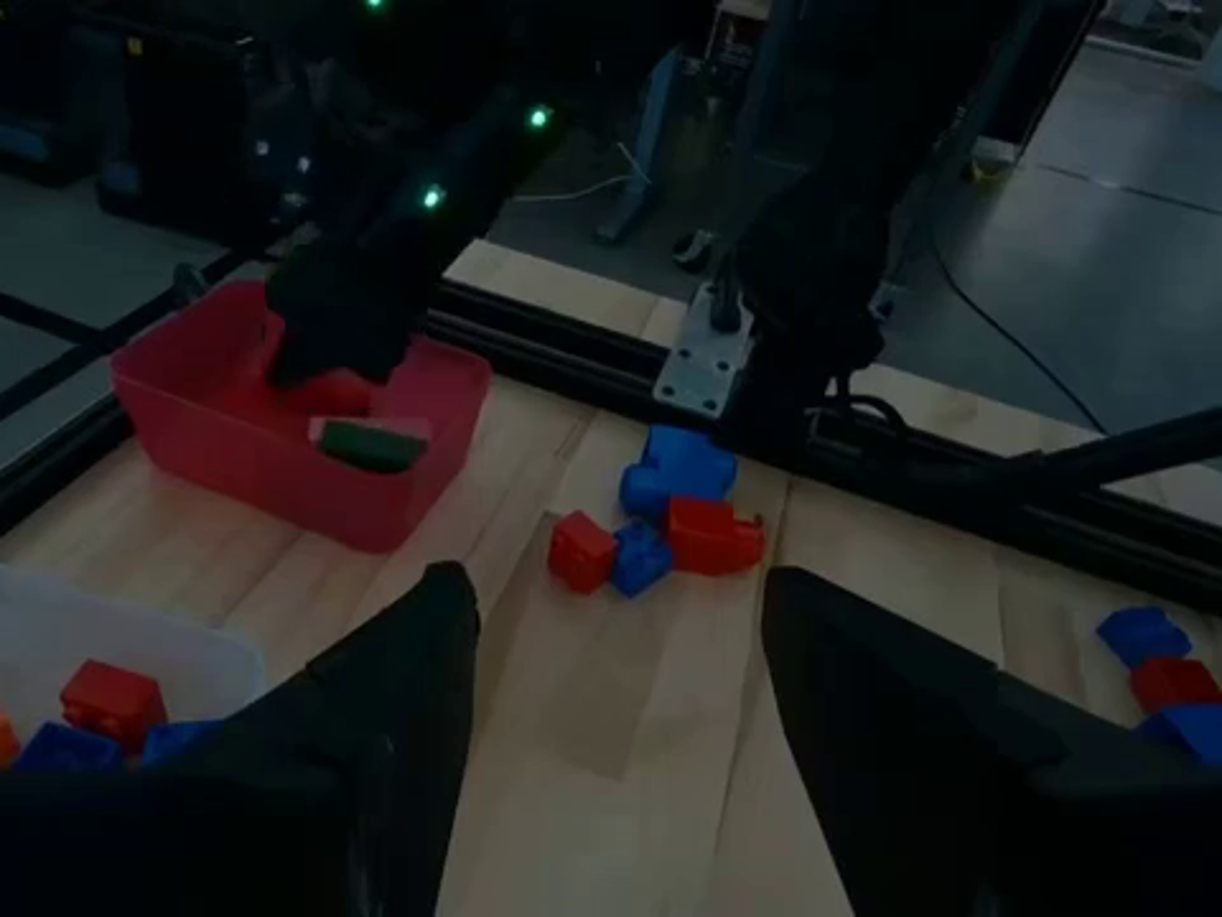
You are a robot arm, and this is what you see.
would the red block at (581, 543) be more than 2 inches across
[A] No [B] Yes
[A] No
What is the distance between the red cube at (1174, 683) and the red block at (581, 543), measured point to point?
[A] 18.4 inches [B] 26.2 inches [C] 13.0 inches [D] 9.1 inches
[C] 13.0 inches
